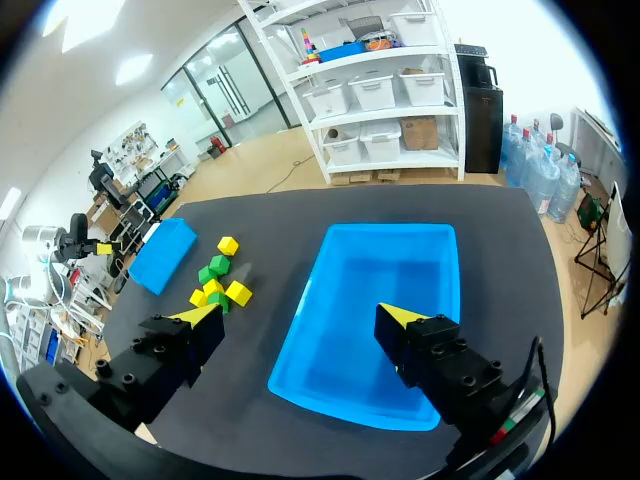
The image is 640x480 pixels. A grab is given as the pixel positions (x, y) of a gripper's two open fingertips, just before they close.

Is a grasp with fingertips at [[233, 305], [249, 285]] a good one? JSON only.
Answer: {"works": true}

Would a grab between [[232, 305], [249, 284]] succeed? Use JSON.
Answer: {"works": true}

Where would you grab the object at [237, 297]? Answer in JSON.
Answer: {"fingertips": [[231, 303], [254, 290]]}

